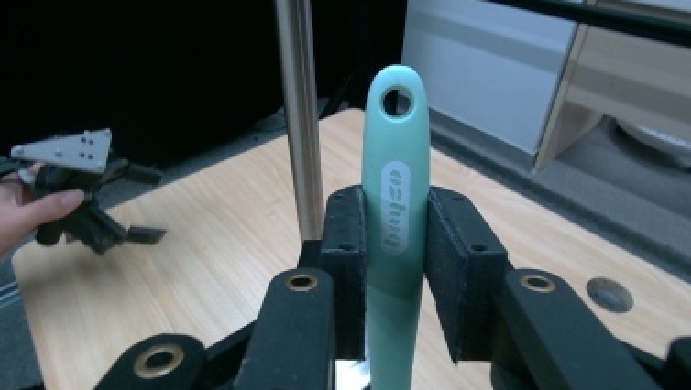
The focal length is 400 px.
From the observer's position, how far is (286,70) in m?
0.208

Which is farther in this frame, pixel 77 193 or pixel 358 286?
pixel 77 193

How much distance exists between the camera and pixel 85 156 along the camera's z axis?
0.405 meters

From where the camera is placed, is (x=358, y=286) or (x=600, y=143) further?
(x=600, y=143)

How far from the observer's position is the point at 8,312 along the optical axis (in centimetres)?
122.8

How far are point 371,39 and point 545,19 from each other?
639 millimetres

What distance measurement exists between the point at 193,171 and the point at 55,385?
132.8 cm

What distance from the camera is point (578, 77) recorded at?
4.369ft

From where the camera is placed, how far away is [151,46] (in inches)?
54.06

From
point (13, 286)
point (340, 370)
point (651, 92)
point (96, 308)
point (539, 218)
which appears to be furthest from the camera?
point (13, 286)

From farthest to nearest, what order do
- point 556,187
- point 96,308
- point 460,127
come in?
1. point 460,127
2. point 556,187
3. point 96,308

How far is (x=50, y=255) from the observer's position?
522mm

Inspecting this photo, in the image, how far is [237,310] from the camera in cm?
45.1

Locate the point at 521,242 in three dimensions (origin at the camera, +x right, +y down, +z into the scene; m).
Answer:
(0.230, 0.062, 0.511)

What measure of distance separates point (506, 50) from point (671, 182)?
841 millimetres

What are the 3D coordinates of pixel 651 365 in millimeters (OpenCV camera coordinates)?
(47, 26, 59)

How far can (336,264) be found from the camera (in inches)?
2.95

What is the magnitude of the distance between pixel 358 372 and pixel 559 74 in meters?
1.339

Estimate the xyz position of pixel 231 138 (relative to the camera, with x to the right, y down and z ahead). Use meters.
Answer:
(-0.500, -0.251, 1.780)

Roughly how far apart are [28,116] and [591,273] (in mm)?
1518

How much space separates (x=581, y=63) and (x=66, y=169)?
146.4 centimetres

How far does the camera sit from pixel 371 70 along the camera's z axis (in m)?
1.673
